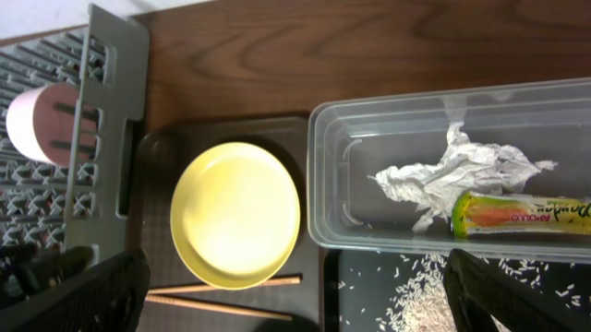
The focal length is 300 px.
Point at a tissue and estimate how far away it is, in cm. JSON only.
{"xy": [485, 169], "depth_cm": 29.5}
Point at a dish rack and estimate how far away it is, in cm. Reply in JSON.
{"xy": [109, 45], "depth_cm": 42.9}
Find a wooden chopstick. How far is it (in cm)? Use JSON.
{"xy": [191, 303], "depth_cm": 40.4}
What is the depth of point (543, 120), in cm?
30.4
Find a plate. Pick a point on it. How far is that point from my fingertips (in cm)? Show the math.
Where the fingertips would meet: at (292, 274), depth ~ 9.5 cm
Plate: at (235, 207), depth ~ 40.4 cm
Ahead = object depth - fingertip depth = 40.4 - 9.5 = 30.9 cm
Right of the fingertips ~ -7.8 cm
Down from the fingertips ~ 2.3 cm
Total distance = sqrt(ahead**2 + right**2 + down**2) = sqrt(30.9**2 + (-7.8)**2 + 2.3**2) = 32.0 cm
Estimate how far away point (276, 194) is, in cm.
38.8
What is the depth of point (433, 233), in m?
0.318
